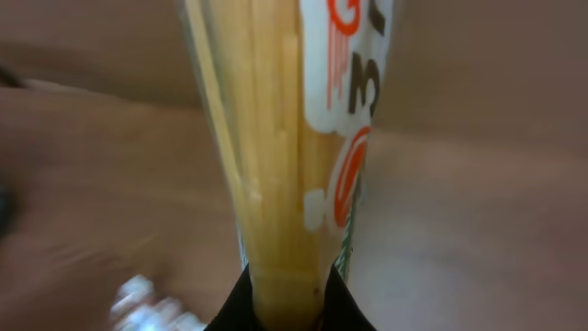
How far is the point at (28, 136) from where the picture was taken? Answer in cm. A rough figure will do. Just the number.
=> 54
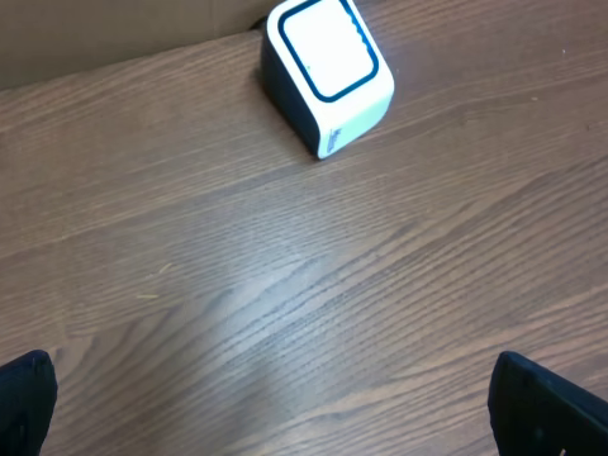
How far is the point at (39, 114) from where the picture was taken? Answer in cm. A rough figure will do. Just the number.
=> 37
